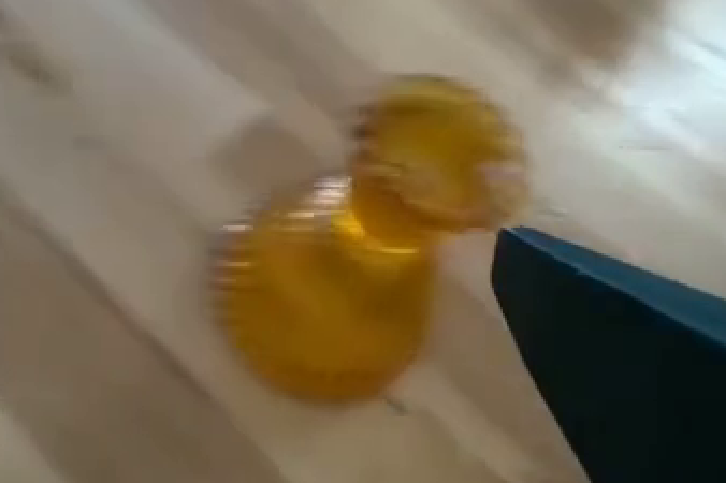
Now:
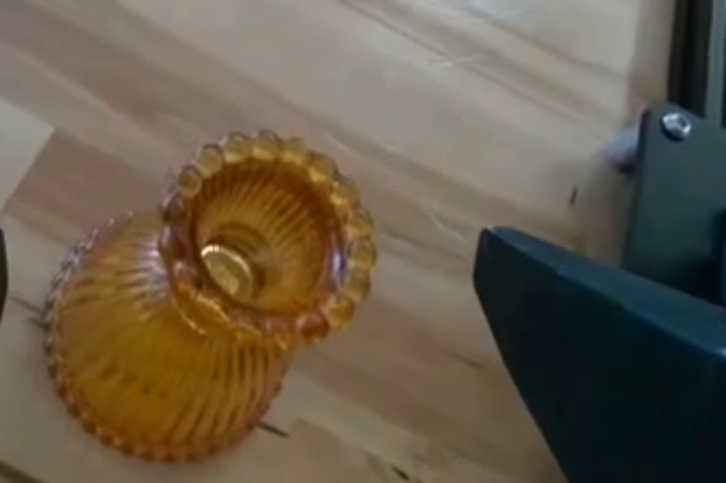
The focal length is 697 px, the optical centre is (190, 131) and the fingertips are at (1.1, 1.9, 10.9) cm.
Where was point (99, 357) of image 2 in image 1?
[253, 278]
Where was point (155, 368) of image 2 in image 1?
[299, 294]
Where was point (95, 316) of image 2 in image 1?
[256, 245]
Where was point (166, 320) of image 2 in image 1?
[316, 253]
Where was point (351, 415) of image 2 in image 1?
[471, 421]
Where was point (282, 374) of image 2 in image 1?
[415, 349]
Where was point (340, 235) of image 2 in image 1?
[499, 166]
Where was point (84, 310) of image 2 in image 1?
[249, 240]
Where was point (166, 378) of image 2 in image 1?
[307, 307]
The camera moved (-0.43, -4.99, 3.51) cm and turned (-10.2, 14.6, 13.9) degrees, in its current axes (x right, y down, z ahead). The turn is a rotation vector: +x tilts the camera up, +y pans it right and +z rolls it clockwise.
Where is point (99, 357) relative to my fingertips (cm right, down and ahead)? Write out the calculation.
In image 1: (253, 278)
Lens distortion: small
With the camera's turn undone = (253, 278) rotated by (10.2, -14.6, -13.9) degrees = (94, 155)
Parallax in y = 155 - 357 = -202 px
Pixels from centre = 155 - 131 = 24 px
Depth = (focal length · move down - pixels from centre · move ahead) / parallax = (697 · (-4.99) - 24 · 3.51) / (-202) = (-3478.03 - 84.24) / (-202) = -3562.27 / (-202) = 17.6 cm
Right of the camera = (x - centre x) · depth / focal length = (99 - 190) · 17.6 / 697 = -2.3 cm
Down from the camera = (y - centre y) · depth / focal length = (357 - 131) · 17.6 / 697 = 5.7 cm
From the fingertips = (right, down, depth) - fingertips = (-2.3, 5.7, 17.6) - (1.1, 1.9, 10.9) = (-3.4, 3.8, 6.7) cm
Between the fingers? no
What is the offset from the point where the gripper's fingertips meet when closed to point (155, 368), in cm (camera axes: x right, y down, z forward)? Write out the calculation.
In image 1: (299, 294)
Lens distortion: small
With the camera's turn undone = (299, 294) rotated by (10.2, -14.6, -13.9) degrees = (141, 158)
Parallax in y = 158 - 368 = -210 px
Pixels from centre = 158 - 131 = 27 px
Depth = (focal length · move down - pixels from centre · move ahead) / parallax = (697 · (-4.99) - 27 · 3.51) / (-210) = (-3478.03 - 94.77) / (-210) = -3572.8 / (-210) = 17.0 cm
Right of the camera = (x - centre x) · depth / focal length = (155 - 190) · 17.0 / 697 = -0.9 cm
Down from the camera = (y - centre y) · depth / focal length = (368 - 131) · 17.0 / 697 = 5.8 cm
From the fingertips = (right, down, depth) - fingertips = (-0.9, 5.8, 17.0) - (1.1, 1.9, 10.9) = (-2.0, 3.9, 6.1) cm
Between the fingers? no
